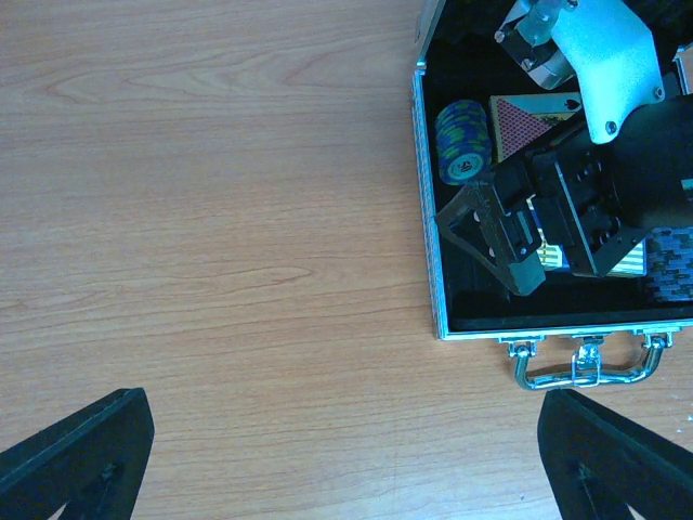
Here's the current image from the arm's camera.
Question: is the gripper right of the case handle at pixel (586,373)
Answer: No.

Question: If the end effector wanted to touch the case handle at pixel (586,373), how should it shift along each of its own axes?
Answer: 174 millimetres right, 128 millimetres down, 170 millimetres forward.

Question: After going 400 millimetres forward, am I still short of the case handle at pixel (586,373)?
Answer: No.

